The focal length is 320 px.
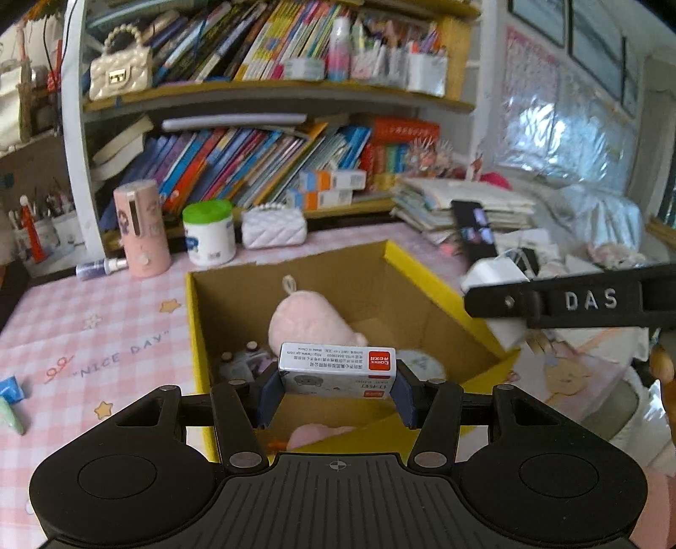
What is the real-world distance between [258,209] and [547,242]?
2.085ft

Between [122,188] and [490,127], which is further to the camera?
[490,127]

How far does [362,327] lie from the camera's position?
1.372ft

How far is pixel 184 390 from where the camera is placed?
0.31m

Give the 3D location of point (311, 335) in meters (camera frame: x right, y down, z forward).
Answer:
(-0.027, 0.043, 0.302)

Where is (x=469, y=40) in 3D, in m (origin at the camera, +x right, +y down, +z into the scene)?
(0.351, -0.682, 0.602)

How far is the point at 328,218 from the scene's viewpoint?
0.73 m

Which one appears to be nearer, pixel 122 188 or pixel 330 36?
pixel 122 188

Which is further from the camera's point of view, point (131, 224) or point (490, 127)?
point (490, 127)

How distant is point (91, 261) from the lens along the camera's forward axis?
47.0 centimetres

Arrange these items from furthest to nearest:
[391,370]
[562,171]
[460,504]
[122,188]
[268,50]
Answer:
[562,171] → [268,50] → [122,188] → [391,370] → [460,504]

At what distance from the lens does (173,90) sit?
0.43 m

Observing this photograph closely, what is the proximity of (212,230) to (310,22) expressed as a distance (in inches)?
19.78

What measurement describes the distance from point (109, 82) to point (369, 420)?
661mm

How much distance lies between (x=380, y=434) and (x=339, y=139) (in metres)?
0.69

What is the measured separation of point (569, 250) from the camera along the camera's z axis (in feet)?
3.87

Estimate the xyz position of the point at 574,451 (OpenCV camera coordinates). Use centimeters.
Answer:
(5.5, 3.8, 5.2)

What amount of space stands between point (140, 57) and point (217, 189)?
0.34m

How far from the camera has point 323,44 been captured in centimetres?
53.6

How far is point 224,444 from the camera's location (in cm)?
6.5

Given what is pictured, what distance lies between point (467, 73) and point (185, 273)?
2.814 feet

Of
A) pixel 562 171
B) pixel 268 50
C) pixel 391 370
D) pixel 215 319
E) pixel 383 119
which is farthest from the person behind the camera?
pixel 562 171

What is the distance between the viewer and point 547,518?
3.6 centimetres
